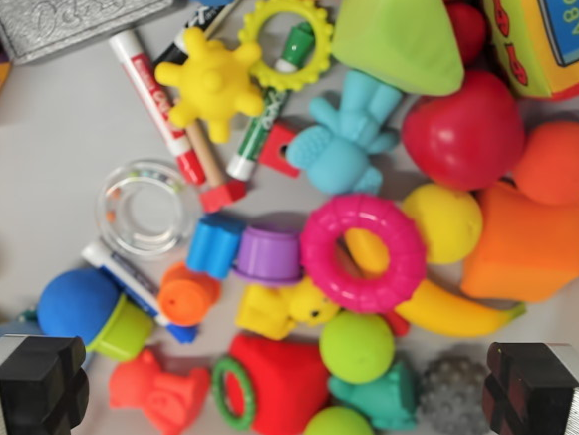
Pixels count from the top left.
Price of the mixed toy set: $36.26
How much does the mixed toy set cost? $36.26
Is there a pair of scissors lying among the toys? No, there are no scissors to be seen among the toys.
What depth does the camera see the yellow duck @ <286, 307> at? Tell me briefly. The depth is 16.2 in.
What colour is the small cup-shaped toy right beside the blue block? Purple
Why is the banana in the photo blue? The banana isn't blue; it is yellow.
